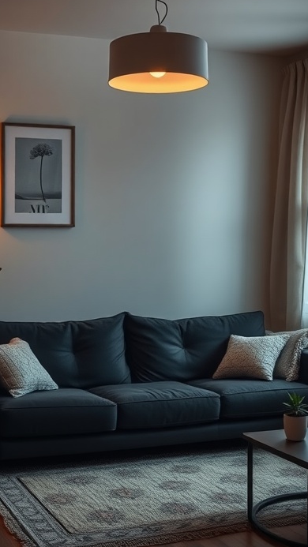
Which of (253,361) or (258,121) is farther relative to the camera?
(258,121)

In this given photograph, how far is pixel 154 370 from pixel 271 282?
1390 mm

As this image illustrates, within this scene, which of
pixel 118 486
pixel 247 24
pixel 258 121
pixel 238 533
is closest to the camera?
pixel 238 533

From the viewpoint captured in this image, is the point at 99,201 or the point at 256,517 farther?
the point at 99,201

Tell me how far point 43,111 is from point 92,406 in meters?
2.17

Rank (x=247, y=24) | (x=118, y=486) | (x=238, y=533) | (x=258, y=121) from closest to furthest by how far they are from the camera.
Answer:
(x=238, y=533), (x=118, y=486), (x=247, y=24), (x=258, y=121)

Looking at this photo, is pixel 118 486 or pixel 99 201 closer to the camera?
pixel 118 486

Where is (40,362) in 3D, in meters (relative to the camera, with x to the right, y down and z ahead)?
(-0.72, 0.57, 5.10)

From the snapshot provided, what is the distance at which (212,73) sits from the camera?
6.09 m

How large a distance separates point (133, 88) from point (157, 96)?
88.5 inches

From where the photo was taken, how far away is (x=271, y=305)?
20.7 ft

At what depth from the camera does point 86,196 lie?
18.7ft

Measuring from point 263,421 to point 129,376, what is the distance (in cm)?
94

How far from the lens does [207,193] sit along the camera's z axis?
612 cm

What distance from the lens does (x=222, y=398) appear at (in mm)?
4955

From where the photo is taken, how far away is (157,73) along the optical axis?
3365mm

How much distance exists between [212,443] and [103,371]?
848 mm

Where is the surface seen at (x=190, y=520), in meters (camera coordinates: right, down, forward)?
(0.17, 1.14, 3.72)

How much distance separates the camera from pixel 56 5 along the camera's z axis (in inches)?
189

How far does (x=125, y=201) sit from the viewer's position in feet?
19.2

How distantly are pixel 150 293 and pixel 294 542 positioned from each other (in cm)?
277

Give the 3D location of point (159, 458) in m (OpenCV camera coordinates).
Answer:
(0.03, 1.11, 4.81)

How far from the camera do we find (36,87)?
18.1 ft
